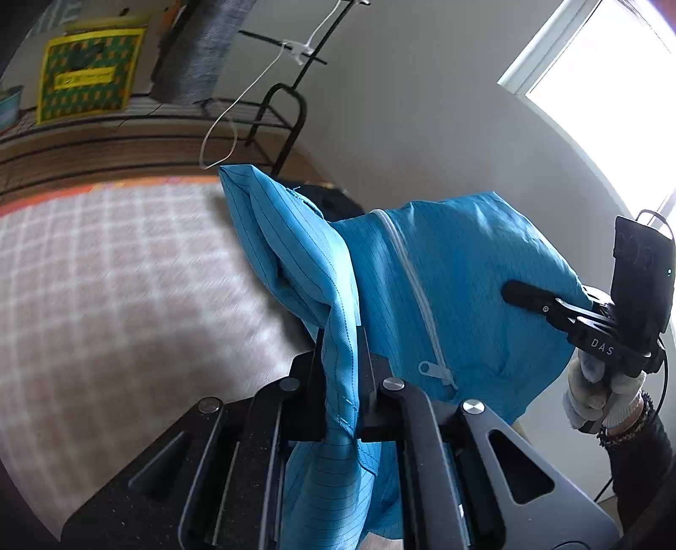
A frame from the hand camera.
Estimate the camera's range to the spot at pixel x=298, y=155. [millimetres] 1312mm
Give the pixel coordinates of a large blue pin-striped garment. x=465, y=275
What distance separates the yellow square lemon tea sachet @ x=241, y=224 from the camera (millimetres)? I can't see the yellow square lemon tea sachet here.
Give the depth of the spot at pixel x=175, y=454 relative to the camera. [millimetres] 45mm
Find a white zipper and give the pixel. x=416, y=279
